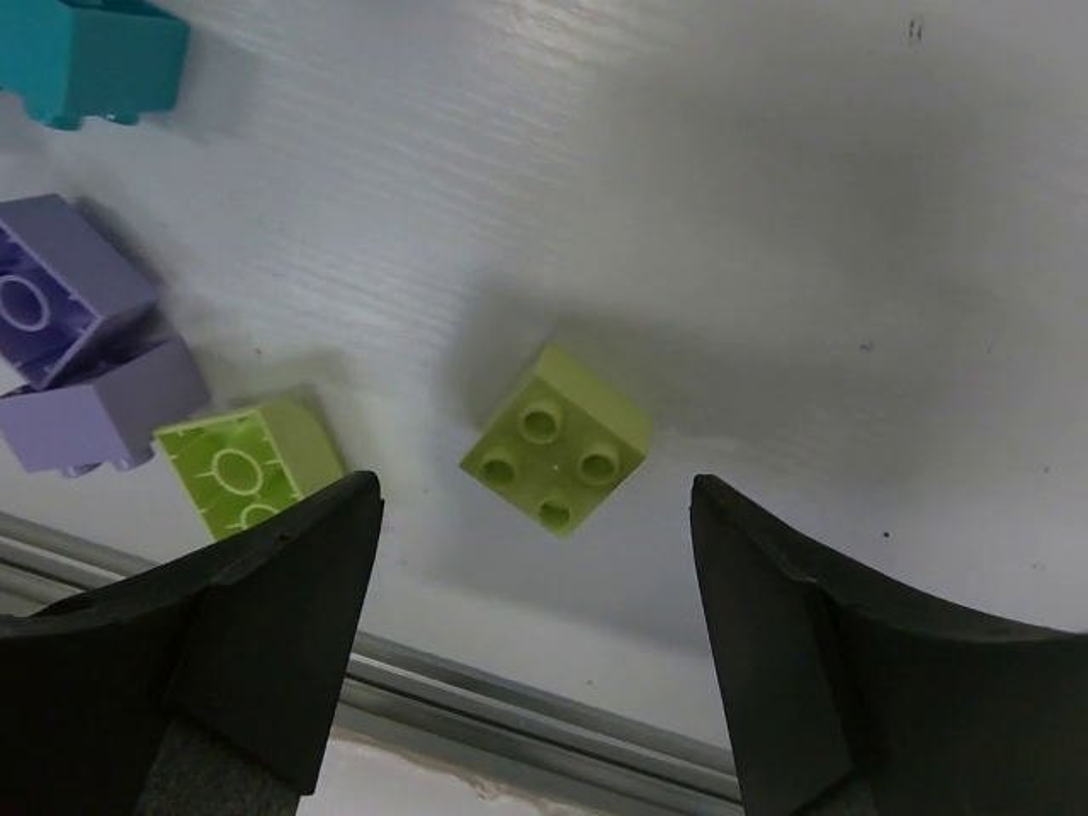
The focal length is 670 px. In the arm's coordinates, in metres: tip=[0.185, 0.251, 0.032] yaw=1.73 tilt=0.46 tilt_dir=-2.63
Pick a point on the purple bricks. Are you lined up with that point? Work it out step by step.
Purple bricks: pixel (68, 340)
Going straight down, the gripper lands at: (534, 485)
Error right in the image: about -0.111 m
Error up in the image: about 0.028 m
Image right, in the arm's axes = (cos(yaw), sin(yaw)) = (cos(1.73), sin(1.73)) = (-0.159, 0.987)
Image up, in the arm's axes = (-sin(yaw), cos(yaw)) = (-0.987, -0.159)
Move = error right * image right + error up * image up = -0.111 * (-0.159, 0.987) + 0.028 * (-0.987, -0.159) = (-0.010, -0.114) m
Goal = tip + move = (0.185, 0.251) + (-0.010, -0.114) = (0.175, 0.137) m
Distance to move = sqrt((-0.010)^2 + (-0.114)^2) = 0.114 m
Lined up (within 0.02 m)? 0.114 >= 0.02, so no
